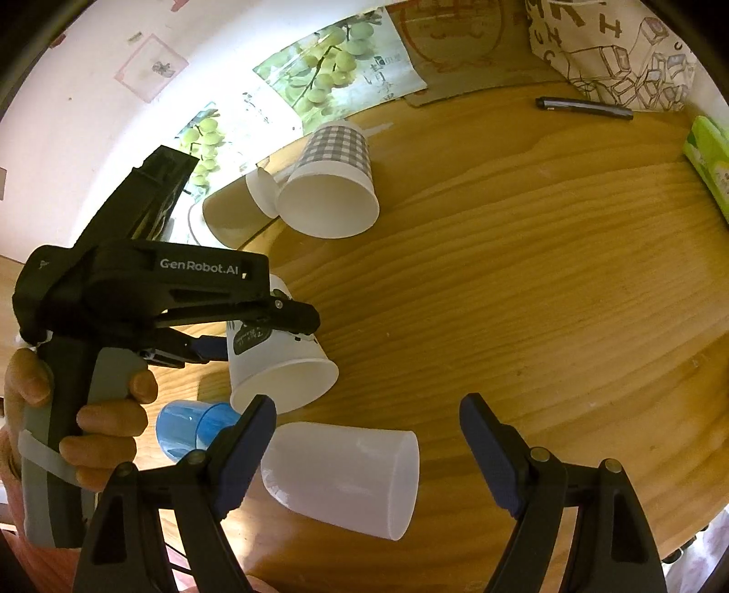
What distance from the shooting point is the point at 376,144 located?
0.738ft

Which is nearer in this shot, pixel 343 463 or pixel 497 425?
pixel 497 425

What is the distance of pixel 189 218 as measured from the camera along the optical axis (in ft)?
0.694

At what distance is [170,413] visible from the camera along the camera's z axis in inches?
7.75

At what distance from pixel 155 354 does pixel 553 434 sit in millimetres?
267

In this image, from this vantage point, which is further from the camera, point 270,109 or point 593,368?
point 270,109

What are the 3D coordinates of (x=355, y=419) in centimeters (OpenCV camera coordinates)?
(-0.9, 6.7, 18.5)

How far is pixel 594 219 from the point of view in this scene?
0.463 ft

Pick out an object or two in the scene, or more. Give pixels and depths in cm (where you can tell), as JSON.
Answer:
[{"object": "blue cup", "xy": [192, 429], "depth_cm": 17.2}, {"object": "frosted white plastic cup", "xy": [346, 475], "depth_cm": 12.4}, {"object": "pen", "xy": [583, 107]}]

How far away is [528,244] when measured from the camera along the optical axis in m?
0.160

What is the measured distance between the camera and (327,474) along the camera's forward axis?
128 millimetres

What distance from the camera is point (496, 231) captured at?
6.69 inches

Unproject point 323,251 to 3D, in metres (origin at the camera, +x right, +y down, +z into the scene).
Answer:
(-0.037, -0.057, 0.222)

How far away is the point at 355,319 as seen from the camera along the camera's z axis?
0.653 feet

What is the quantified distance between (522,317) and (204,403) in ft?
0.798

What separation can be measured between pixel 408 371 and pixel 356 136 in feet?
0.589

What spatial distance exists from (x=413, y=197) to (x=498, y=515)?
23.3 centimetres

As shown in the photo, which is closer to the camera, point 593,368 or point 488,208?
point 593,368
